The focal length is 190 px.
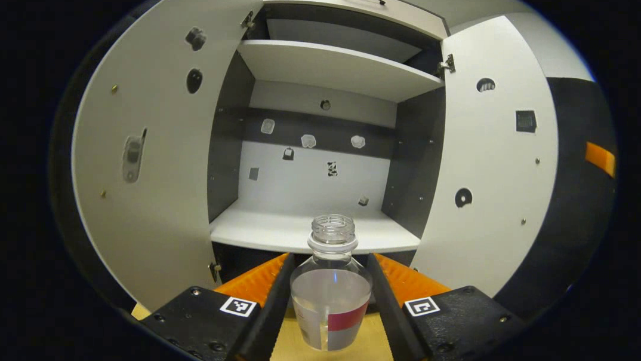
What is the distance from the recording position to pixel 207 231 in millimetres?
293

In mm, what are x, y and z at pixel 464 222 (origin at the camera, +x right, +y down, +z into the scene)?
(254, 89, 261)

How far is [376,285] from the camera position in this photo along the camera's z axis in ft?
0.36

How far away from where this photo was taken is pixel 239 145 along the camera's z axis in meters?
0.51

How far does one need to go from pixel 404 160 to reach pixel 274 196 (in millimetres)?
415

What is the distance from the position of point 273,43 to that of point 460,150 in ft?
1.45

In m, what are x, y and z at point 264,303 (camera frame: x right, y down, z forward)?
(-0.031, 0.074, 0.078)

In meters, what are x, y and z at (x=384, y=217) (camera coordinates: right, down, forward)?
(0.202, 0.134, 0.570)

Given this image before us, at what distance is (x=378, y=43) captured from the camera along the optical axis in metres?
0.42

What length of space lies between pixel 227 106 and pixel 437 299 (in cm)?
45.5

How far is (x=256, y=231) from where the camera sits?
0.38m

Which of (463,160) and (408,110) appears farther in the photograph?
(408,110)

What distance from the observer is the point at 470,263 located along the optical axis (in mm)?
220

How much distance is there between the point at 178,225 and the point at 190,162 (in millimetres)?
100

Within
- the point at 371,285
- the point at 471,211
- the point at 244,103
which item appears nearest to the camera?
the point at 371,285

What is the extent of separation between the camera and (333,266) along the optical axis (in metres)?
0.11

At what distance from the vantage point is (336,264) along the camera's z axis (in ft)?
0.36

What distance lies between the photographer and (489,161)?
22.0 centimetres

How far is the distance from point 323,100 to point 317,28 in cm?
26.5

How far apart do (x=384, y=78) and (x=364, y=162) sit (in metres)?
0.30

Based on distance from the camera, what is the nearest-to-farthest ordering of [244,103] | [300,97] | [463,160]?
1. [463,160]
2. [244,103]
3. [300,97]

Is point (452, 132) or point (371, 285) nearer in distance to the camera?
point (371, 285)
